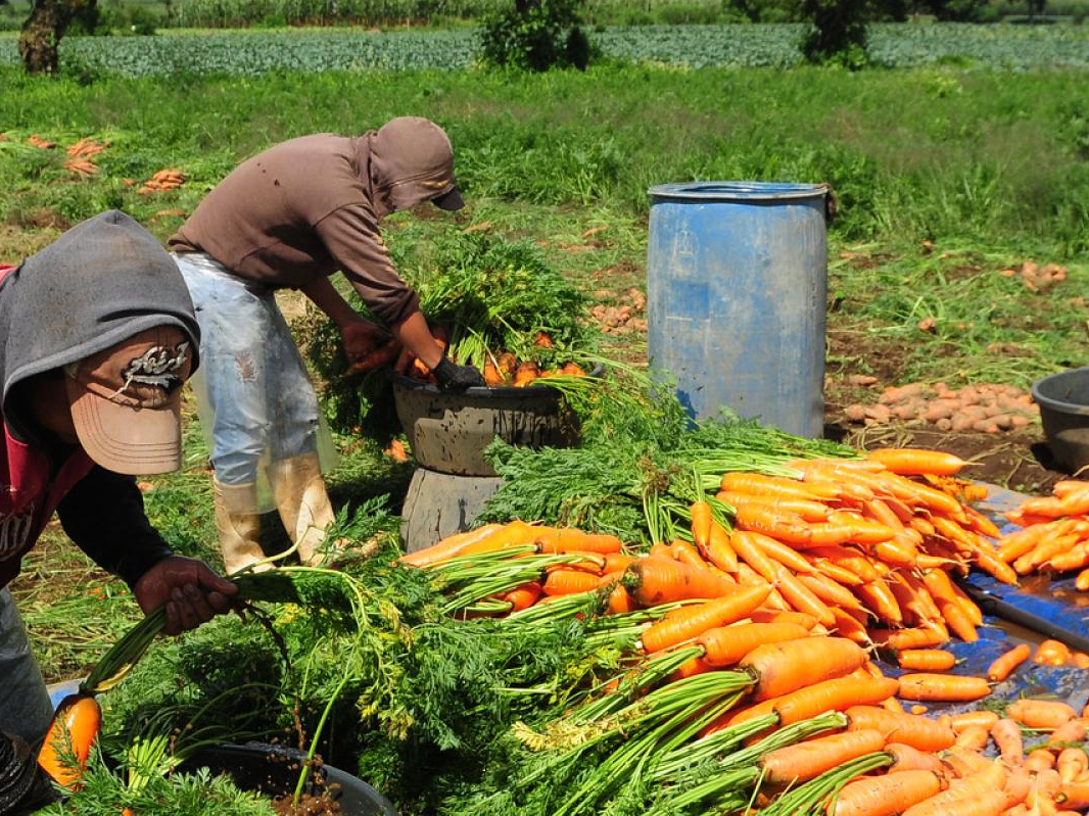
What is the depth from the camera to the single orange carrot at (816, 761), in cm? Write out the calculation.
Edge pixels: (763, 773), (886, 736)
True span across the line of sight ≈ 29.3 cm
Apparent span = sqrt((886 - 763)^2 + (773 - 736)^2) = 128 px
Focal length ≈ 1620 px
Depth = focal length * true span / apparent span = 1620 * 29.3 / 128 = 370.8 cm
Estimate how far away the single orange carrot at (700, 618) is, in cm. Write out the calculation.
Edge pixels: (640, 641), (775, 591)
True span across the line of sight ≈ 36.3 cm
Apparent span = sqrt((775 - 640)^2 + (641 - 591)^2) = 144 px
Depth = focal length * true span / apparent span = 1620 * 36.3 / 144 = 408.4 cm
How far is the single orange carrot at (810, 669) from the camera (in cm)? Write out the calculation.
Edge pixels: (754, 689), (867, 651)
True span across the line of sight ≈ 29.4 cm
Apparent span = sqrt((867 - 754)^2 + (689 - 651)^2) = 119 px
Depth = focal length * true span / apparent span = 1620 * 29.4 / 119 = 400.2 cm
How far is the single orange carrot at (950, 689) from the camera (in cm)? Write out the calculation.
Edge pixels: (897, 685), (993, 689)
True span across the line of sight ≈ 26.4 cm
Apparent span = sqrt((993 - 897)^2 + (689 - 685)^2) = 96 px
Depth = focal length * true span / apparent span = 1620 * 26.4 / 96 = 445.5 cm
